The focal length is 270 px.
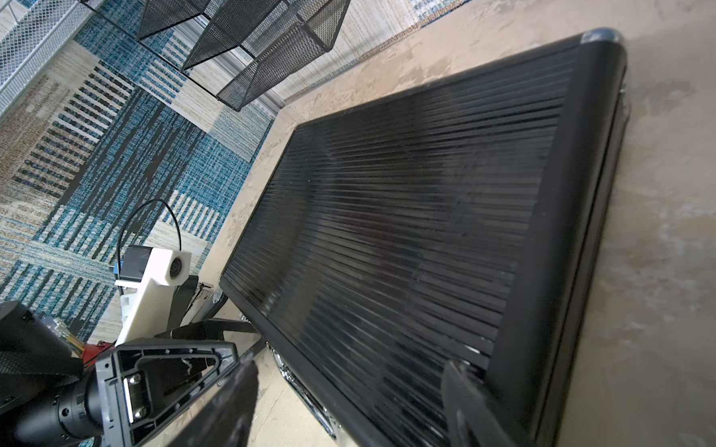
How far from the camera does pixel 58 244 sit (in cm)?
47.7

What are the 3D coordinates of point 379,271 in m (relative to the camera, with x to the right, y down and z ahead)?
(0.013, 0.026, 0.161)

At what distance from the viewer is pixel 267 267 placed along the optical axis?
9.91 inches

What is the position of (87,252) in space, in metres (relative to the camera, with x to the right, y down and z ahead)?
(-0.516, 0.053, 0.503)

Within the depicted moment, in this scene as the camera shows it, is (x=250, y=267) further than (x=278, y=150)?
No

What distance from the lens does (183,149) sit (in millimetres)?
596

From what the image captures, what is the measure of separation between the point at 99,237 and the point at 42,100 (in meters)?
0.234

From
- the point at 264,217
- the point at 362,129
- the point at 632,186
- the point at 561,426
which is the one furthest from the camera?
the point at 264,217

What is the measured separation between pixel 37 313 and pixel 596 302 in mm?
769

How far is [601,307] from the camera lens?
13.6cm

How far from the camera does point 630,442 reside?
0.113 metres

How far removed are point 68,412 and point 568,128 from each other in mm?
381

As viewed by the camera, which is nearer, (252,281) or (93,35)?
(252,281)

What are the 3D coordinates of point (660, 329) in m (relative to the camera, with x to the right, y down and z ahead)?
(0.131, 0.043, 0.120)

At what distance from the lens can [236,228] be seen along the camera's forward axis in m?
0.525

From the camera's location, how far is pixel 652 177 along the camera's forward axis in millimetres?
144

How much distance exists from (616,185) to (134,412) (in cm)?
33.2

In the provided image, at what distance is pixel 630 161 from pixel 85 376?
0.414m

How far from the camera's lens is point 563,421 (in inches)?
5.02

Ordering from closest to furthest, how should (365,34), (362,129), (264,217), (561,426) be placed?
(561,426)
(362,129)
(264,217)
(365,34)

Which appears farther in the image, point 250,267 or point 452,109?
point 250,267

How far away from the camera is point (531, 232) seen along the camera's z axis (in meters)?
0.118
